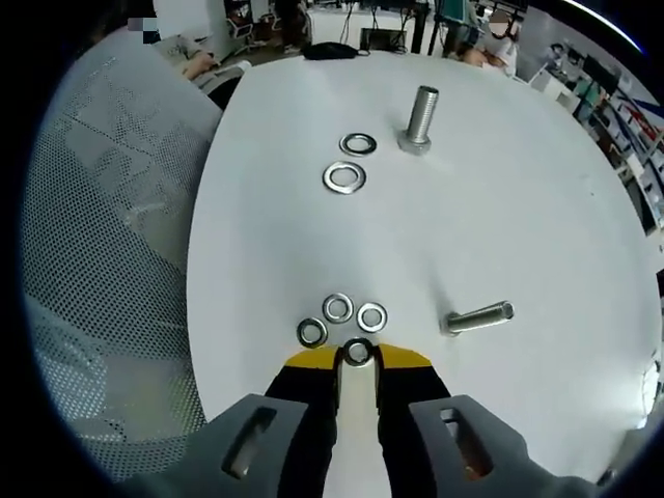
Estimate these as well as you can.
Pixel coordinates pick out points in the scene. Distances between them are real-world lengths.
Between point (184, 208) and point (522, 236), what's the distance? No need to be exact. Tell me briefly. roughly 14 inches
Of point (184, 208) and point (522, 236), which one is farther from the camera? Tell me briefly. Point (184, 208).
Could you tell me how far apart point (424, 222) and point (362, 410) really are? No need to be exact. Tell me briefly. 6 inches or so.
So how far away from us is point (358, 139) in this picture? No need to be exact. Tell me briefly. 8 inches.
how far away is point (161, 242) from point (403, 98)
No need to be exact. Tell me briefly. I get 13 inches.
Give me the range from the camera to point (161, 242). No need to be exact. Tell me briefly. 6 inches or so.
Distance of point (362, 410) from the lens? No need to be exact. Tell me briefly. It's about 4 inches away.
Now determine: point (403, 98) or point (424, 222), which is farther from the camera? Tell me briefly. Point (403, 98) is the farther one.
